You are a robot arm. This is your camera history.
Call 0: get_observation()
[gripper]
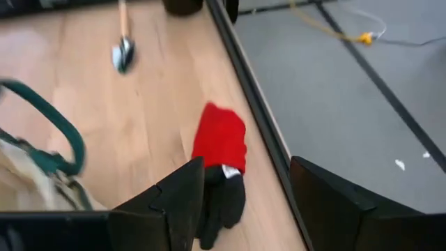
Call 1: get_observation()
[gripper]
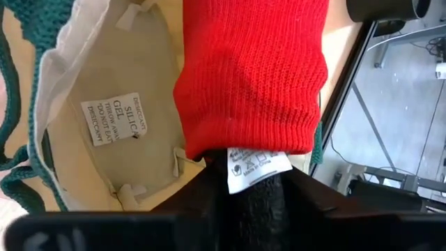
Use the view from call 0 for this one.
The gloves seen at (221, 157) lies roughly 142 mm from the fingertips.
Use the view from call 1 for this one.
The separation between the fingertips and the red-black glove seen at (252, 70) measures 49 mm.
